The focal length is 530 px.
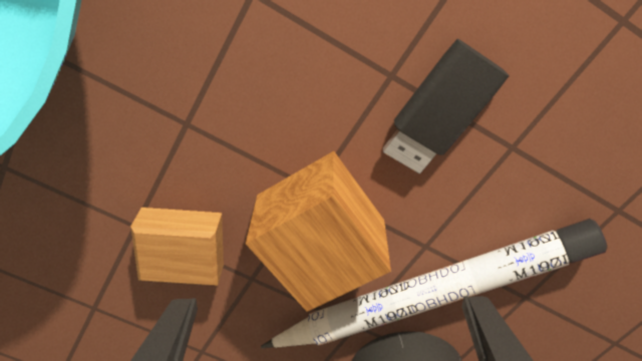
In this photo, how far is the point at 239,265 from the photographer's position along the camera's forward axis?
0.20 metres

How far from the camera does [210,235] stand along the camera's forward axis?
0.17 m

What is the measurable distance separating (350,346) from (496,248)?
2.83 inches

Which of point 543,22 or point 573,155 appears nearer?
point 543,22

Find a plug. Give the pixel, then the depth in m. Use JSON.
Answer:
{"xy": [443, 105], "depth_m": 0.155}

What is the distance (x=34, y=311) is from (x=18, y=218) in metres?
0.05

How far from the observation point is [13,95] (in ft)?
0.44

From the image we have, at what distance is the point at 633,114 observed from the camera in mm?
163

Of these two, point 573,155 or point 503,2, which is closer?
point 503,2

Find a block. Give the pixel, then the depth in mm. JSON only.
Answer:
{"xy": [319, 233], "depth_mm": 156}

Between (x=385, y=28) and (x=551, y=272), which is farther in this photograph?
(x=551, y=272)

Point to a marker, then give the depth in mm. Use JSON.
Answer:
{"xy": [448, 285], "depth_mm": 186}

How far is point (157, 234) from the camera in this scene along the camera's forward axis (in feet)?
0.57

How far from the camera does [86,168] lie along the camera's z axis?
17.8 cm

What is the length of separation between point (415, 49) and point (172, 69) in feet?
0.24

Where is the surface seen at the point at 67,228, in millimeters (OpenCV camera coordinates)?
(-91, 17, 191)

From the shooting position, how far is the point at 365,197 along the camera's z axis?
0.18 m

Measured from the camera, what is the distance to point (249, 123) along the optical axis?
0.17 meters

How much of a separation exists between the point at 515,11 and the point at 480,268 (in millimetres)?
85

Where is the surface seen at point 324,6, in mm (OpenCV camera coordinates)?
(1, -49, 149)
